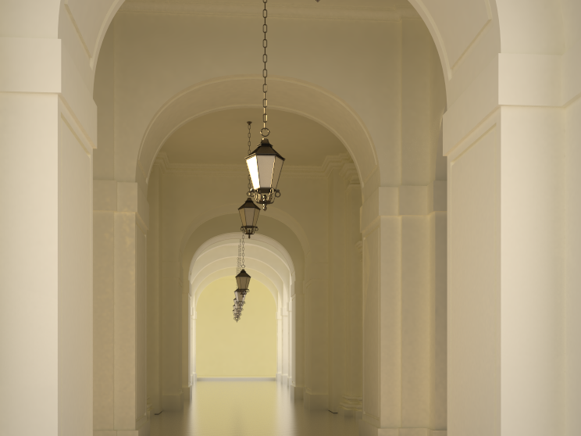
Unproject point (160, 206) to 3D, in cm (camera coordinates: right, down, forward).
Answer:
(-339, -28, 1815)

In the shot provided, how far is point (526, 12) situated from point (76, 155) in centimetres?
402

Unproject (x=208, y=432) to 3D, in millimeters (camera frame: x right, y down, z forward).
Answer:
(-1594, 4094, 12707)

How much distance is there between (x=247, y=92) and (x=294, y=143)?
5880 mm

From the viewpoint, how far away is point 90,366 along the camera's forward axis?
6.53 metres

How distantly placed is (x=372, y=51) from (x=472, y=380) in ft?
19.9

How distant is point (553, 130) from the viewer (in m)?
6.00

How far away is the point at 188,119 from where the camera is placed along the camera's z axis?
11.7 metres

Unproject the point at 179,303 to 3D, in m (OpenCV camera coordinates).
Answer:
(-3.04, 2.30, 18.53)

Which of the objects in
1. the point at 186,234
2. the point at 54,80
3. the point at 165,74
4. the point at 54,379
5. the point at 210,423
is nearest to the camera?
the point at 54,379

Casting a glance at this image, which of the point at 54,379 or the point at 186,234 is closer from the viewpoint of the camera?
the point at 54,379

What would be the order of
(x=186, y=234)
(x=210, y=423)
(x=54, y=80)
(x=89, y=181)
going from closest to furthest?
(x=54, y=80) < (x=89, y=181) < (x=210, y=423) < (x=186, y=234)

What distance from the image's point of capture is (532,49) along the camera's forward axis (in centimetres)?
611

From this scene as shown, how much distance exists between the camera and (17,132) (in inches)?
220

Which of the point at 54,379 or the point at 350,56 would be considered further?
the point at 350,56

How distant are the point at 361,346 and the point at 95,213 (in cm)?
875

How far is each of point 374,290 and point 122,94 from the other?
4694 millimetres

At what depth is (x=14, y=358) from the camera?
5.24 meters

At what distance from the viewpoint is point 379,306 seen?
1017cm

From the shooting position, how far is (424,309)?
33.0 ft

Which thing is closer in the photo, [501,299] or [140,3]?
[501,299]

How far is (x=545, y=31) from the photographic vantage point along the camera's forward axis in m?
6.15

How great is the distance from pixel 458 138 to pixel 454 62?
31.8 inches
